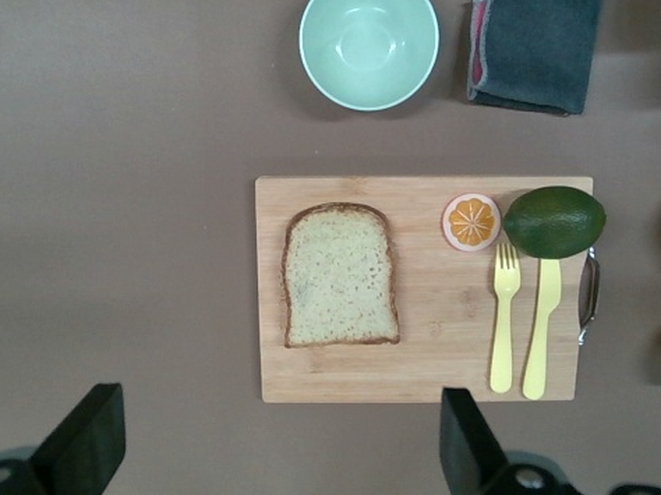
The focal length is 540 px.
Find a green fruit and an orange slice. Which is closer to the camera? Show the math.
Green fruit: pixel (552, 222), depth ≈ 47.2 cm
Orange slice: pixel (473, 222), depth ≈ 52.7 cm
Comparison: 47.2 < 52.7
Answer: green fruit
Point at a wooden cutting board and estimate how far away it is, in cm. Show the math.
Pixel: (445, 285)
Edge pixels: (423, 178), (425, 401)
Size in pixels = √((425 - 423)² + (401 - 178)²) = 223 px
True size ≈ 23.7 cm
Depth = focal length · true size / size in pixels = 540 · 23.7 / 223 = 57.4 cm
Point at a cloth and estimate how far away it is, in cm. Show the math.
Pixel: (537, 3)
Edge pixels: (471, 20), (594, 40)
Size in pixels = √((594 - 471)² + (40 - 20)²) = 125 px
True size ≈ 11.7 cm
Depth = focal length · true size / size in pixels = 540 · 11.7 / 125 = 50.5 cm
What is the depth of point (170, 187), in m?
0.54
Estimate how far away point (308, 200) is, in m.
0.53
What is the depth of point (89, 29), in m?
0.52
